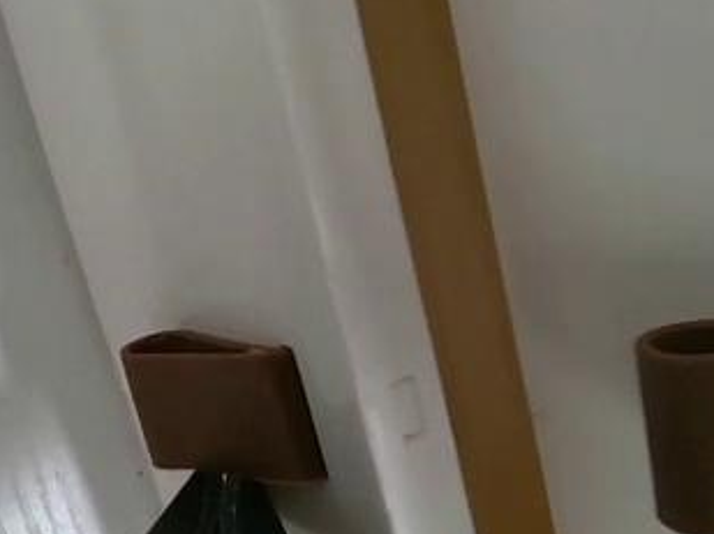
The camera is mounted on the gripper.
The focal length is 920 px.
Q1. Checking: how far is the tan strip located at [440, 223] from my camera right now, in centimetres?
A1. Roughly 11.4 centimetres.

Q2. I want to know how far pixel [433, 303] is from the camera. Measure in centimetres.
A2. The depth is 11.5 centimetres.

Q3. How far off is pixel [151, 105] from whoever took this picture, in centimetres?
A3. About 12.9 centimetres from the camera.

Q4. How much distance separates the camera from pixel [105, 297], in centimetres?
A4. Estimated at 15.9 centimetres.

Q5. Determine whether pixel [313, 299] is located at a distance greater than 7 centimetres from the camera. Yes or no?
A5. Yes.

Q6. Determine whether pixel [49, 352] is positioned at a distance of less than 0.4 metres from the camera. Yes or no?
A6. Yes.

